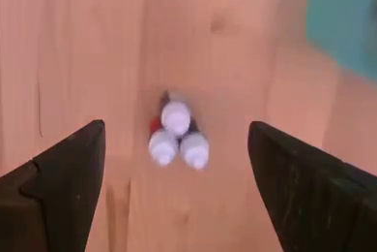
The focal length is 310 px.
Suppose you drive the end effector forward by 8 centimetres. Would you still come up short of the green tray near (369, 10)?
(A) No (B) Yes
B

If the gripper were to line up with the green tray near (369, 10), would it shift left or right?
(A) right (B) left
A

